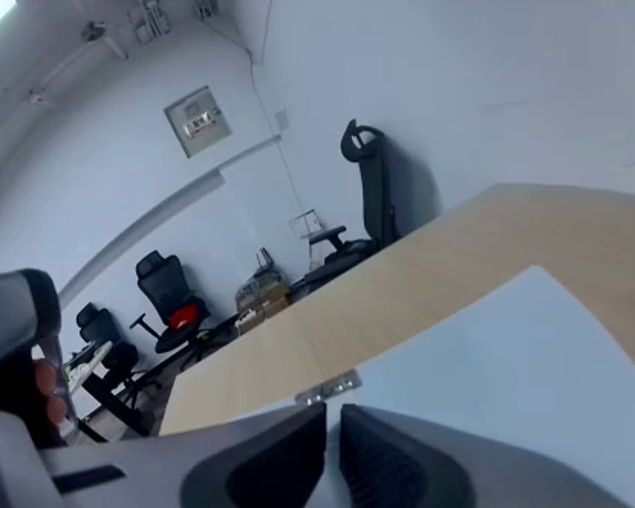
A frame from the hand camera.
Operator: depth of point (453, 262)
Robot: 0.36 m
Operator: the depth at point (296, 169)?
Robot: 2.27 m
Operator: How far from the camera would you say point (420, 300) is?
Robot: 0.31 m
